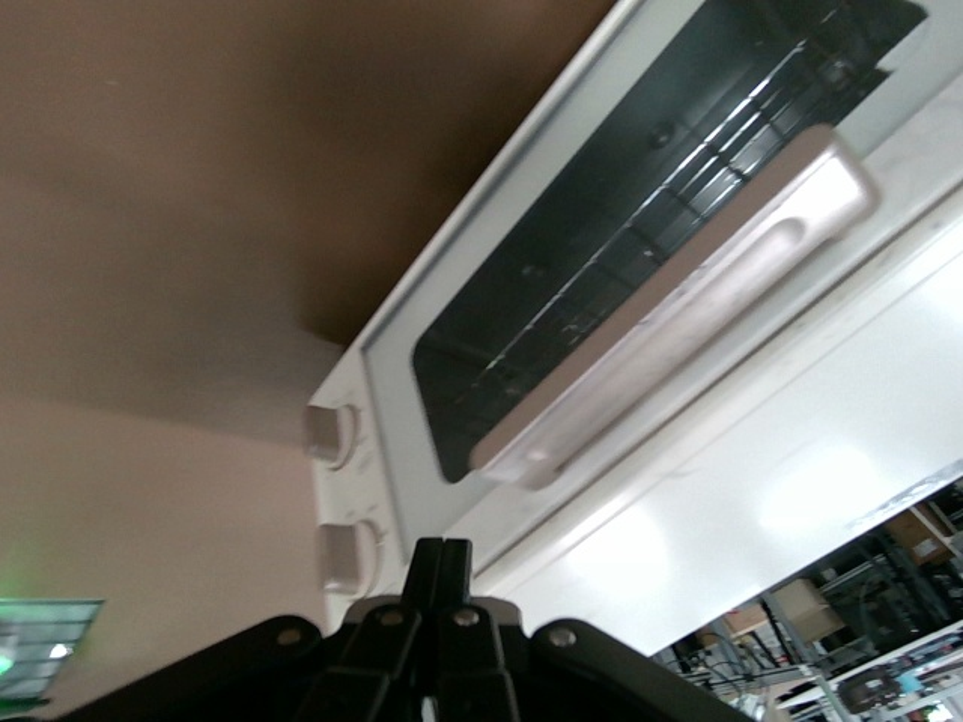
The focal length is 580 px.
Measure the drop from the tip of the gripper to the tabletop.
about 219 millimetres

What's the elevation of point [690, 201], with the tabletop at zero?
about 93 millimetres

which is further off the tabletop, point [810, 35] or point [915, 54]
point [915, 54]

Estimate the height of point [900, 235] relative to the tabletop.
about 202 millimetres

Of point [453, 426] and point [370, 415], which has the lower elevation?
point [370, 415]

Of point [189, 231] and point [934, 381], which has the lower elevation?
point [189, 231]

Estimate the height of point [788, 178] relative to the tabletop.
about 187 millimetres

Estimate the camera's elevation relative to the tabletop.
about 284 millimetres

